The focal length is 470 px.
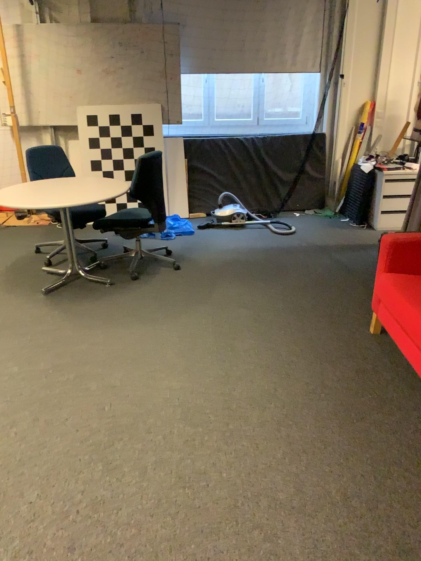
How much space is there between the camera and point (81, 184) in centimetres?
375

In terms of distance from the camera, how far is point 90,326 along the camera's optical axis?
3.04 m

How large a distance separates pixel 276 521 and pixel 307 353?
1174 millimetres

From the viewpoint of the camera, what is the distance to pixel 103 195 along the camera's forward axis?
3521mm

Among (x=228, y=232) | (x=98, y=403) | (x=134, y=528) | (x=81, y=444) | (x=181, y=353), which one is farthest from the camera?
(x=228, y=232)

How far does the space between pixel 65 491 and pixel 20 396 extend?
2.35 ft

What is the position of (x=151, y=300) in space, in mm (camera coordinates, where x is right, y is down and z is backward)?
(-425, 189, -3400)

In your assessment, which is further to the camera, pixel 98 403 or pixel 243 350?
pixel 243 350

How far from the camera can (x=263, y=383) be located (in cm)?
245

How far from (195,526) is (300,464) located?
510mm

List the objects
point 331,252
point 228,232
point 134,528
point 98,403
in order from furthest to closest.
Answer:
point 228,232
point 331,252
point 98,403
point 134,528

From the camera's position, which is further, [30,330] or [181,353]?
[30,330]

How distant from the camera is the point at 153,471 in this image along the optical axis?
6.22ft

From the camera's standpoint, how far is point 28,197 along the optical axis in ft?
11.1

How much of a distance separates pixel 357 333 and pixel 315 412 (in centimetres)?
86

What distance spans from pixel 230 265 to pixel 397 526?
261cm

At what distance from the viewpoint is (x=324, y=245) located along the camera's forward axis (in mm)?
4473

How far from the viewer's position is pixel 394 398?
7.59 feet

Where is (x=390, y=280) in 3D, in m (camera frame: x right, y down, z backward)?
(1.00, 0.03, -2.57)

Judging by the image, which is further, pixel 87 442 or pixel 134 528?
pixel 87 442

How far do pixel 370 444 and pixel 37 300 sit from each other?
8.12ft

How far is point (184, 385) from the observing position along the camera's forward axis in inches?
96.3

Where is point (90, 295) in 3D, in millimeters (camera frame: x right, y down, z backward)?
(-894, 161, -3486)
